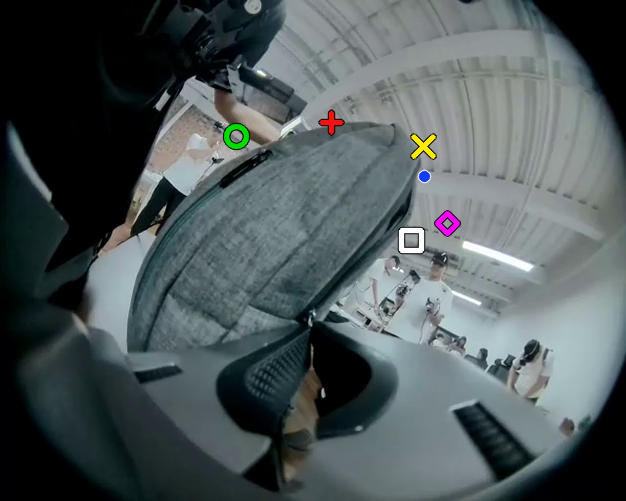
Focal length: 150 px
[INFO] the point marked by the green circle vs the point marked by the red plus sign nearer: The point marked by the red plus sign.
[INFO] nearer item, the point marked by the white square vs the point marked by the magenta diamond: The point marked by the magenta diamond.
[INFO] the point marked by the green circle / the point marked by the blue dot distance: 3.58 m.
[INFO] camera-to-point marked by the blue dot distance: 1.70 m.
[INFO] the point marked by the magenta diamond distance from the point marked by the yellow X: 1.72 m.
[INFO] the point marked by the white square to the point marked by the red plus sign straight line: 2.97 m.
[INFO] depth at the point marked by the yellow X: 1.39 m.
